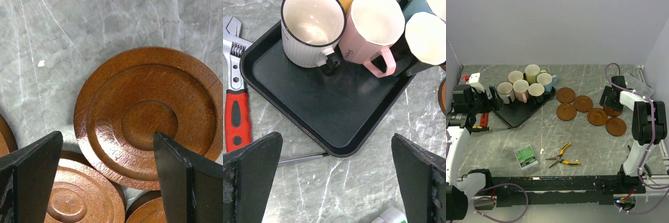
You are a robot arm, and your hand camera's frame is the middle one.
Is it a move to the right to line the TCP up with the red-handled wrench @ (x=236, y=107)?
No.
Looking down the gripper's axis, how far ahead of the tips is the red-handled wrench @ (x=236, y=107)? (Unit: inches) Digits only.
4.6
